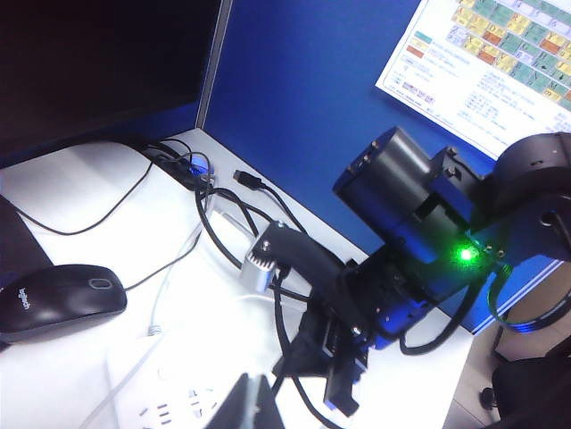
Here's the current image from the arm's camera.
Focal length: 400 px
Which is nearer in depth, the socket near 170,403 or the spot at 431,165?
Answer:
The spot at 431,165
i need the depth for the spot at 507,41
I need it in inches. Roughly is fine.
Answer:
About 17 inches
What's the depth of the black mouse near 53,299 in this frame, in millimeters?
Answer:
About 340 millimeters
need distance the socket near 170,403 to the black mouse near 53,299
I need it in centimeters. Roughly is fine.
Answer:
About 13 centimeters
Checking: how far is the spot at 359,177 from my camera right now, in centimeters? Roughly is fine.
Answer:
About 25 centimeters
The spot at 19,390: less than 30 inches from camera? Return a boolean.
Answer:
True
